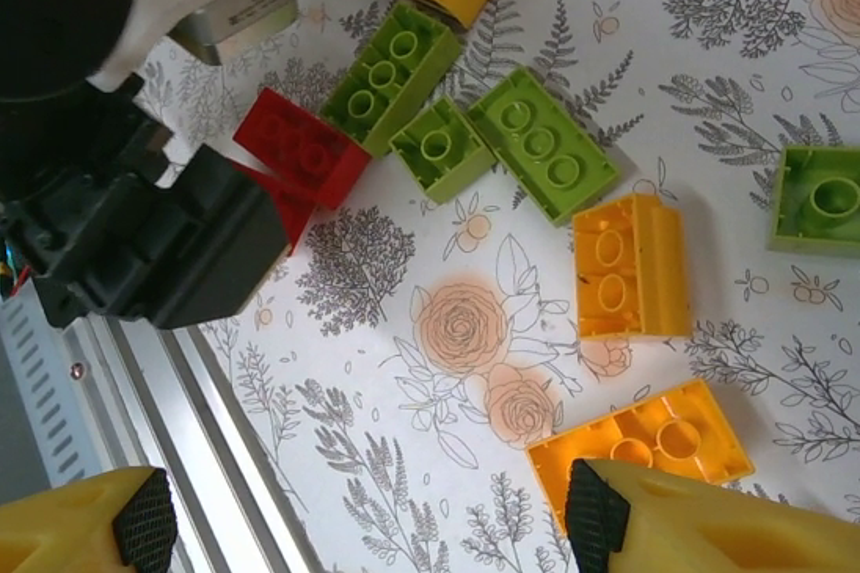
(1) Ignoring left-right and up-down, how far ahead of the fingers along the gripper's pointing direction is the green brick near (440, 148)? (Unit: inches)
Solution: 7.6 inches
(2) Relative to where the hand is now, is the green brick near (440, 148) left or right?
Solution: right
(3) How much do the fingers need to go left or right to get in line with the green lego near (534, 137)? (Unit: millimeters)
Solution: right 71 millimeters
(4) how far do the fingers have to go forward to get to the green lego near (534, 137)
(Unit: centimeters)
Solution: 17.9 centimeters
